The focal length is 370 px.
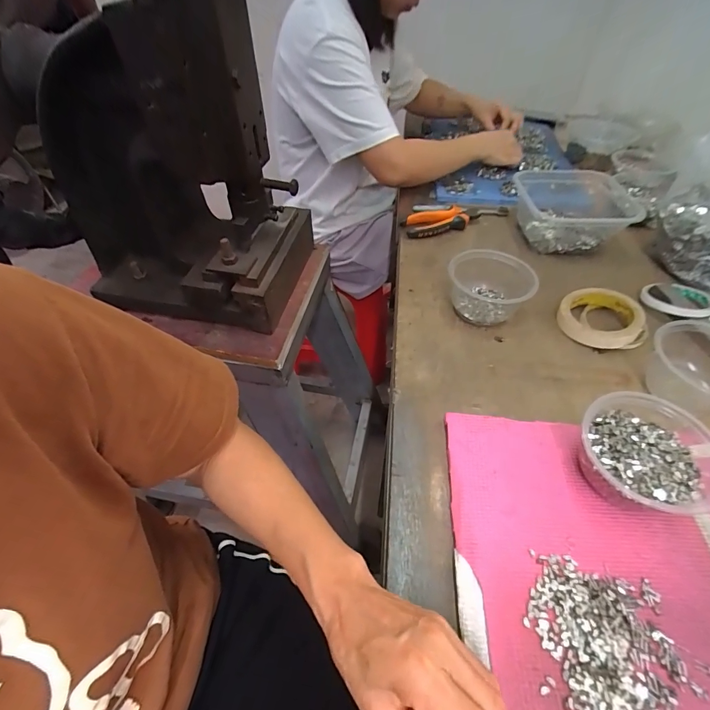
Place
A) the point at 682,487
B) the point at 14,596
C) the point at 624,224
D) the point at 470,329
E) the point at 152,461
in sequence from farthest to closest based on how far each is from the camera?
the point at 624,224 → the point at 470,329 → the point at 682,487 → the point at 152,461 → the point at 14,596

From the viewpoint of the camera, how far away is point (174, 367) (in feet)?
0.965

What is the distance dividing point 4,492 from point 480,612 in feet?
1.065

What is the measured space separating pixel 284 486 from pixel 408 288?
0.353m

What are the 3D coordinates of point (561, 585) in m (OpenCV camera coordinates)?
(0.169, 0.189, 0.305)

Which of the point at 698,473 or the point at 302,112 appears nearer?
the point at 698,473

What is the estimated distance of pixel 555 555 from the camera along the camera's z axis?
0.322 meters

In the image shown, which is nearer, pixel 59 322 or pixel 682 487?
pixel 59 322

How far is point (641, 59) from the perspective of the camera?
782 mm

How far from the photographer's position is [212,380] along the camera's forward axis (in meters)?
0.334

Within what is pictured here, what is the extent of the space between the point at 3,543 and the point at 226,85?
0.434 metres

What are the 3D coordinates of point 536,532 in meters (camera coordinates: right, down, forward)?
(0.163, 0.160, 0.337)

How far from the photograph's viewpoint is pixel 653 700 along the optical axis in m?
0.260

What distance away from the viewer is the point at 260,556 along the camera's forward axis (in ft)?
1.641

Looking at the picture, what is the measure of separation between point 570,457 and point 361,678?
10.93 inches

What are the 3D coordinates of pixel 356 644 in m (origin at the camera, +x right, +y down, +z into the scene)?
(0.001, 0.190, 0.245)

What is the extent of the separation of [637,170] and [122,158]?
0.930 m

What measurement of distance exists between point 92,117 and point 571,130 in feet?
3.206

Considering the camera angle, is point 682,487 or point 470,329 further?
point 470,329

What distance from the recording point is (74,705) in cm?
21.5

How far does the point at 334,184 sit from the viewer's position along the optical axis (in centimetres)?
83.0

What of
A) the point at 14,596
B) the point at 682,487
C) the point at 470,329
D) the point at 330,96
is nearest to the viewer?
the point at 14,596

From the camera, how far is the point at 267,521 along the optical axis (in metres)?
0.317
